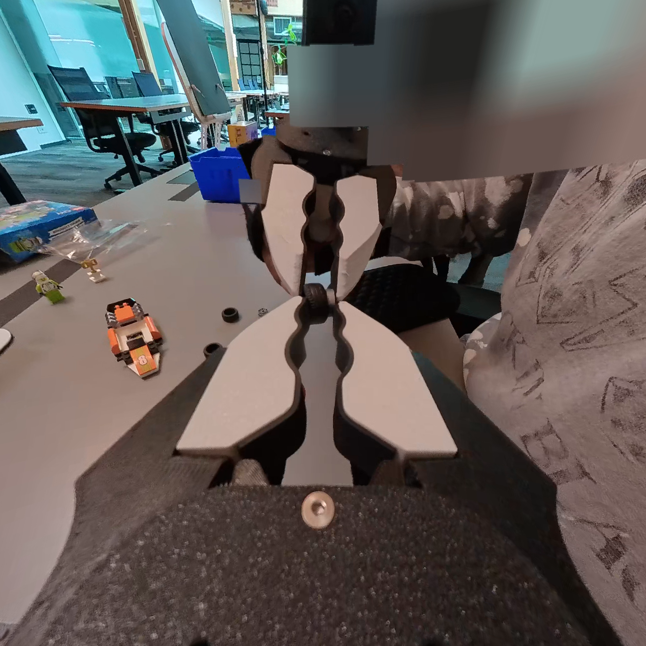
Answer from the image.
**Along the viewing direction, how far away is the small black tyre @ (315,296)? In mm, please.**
132

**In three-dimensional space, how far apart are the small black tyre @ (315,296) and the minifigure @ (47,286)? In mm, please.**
425

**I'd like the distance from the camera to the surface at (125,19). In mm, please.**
3708

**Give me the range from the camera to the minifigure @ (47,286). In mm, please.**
357

